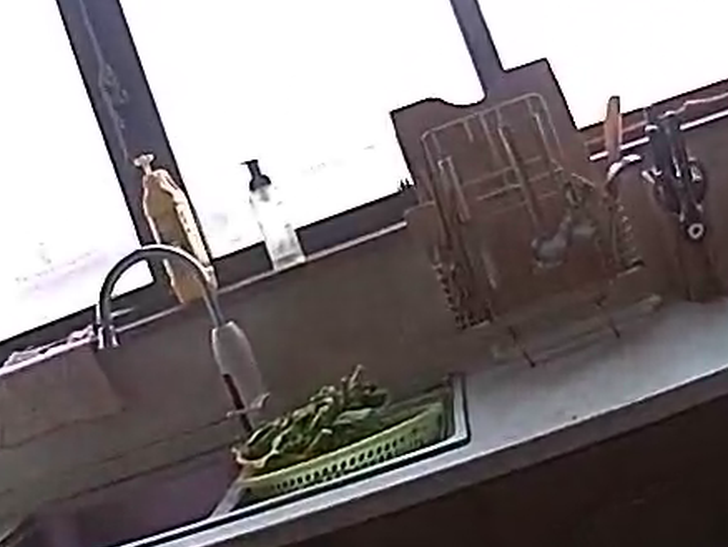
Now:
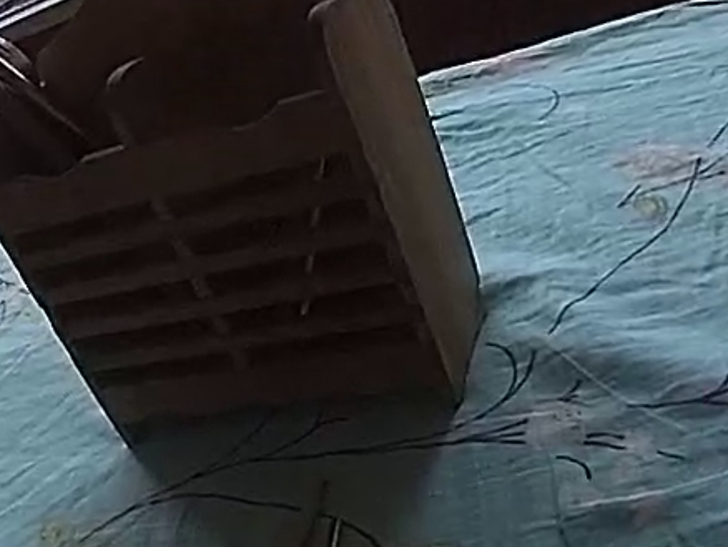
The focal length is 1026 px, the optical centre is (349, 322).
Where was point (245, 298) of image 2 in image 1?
out of view
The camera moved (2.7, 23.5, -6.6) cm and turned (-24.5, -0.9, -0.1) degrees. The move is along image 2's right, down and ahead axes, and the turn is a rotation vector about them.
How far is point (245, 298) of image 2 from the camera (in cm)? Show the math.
Match in image 1: out of view, so can't triangulate
Estimated depth ≈ 31.7 cm
